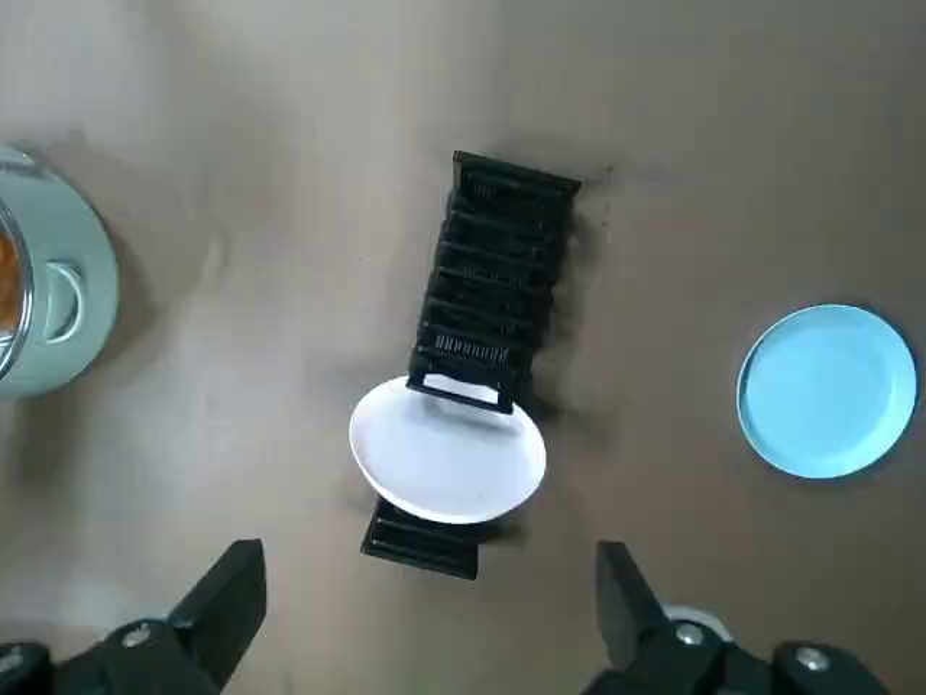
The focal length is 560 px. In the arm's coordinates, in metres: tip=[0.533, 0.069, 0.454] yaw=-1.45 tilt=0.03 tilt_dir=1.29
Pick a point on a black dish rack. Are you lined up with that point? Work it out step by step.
Black dish rack: pixel (499, 252)
Spot straight below the gripper: (470, 361)
Gap right in the picture ≈ 0.030 m
Gap up in the picture ≈ 0.109 m
Picture right, in the arm's axes = (cos(yaw), sin(yaw)) = (cos(-1.45), sin(-1.45)) = (0.121, -0.993)
Picture up, in the arm's axes = (-sin(yaw), cos(yaw)) = (0.993, 0.121)
Move = gap right × picture right + gap up × picture up = 0.030 × (0.121, -0.993) + 0.109 × (0.993, 0.121) = (0.112, -0.017) m
Target = tip + move = (0.533, 0.069) + (0.112, -0.017) = (0.645, 0.052) m
Length of the move = √(0.112² + (-0.017)²) = 0.113 m
Lined up (within 0.02 m)? 0.113 ≥ 0.02, so no
